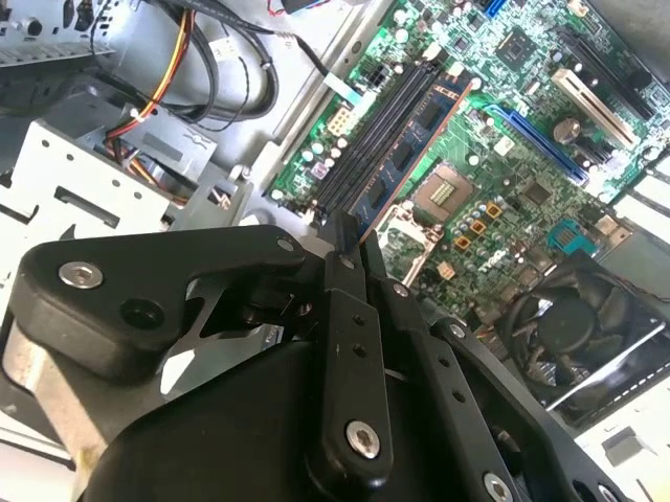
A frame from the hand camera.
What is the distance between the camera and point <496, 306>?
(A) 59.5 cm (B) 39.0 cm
(B) 39.0 cm
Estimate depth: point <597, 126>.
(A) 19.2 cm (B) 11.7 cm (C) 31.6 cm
(C) 31.6 cm
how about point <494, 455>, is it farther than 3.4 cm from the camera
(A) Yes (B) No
(A) Yes
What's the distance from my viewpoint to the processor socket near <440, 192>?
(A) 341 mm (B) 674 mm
(A) 341 mm
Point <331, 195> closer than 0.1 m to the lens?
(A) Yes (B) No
(B) No
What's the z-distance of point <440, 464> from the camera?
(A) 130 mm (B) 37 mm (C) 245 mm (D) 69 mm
(D) 69 mm
